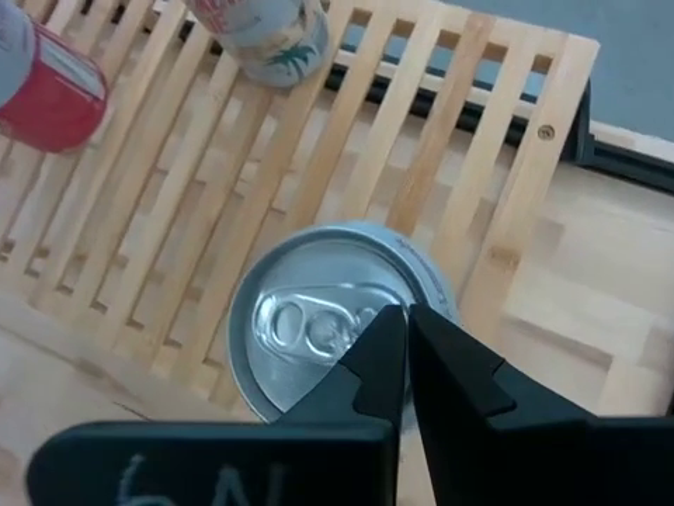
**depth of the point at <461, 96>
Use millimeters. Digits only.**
239

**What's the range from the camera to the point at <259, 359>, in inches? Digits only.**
4.9

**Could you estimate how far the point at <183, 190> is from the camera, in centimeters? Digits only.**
27.4

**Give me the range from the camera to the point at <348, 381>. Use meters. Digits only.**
0.068

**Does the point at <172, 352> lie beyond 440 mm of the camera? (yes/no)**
No.

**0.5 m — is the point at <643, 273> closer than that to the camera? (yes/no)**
Yes.

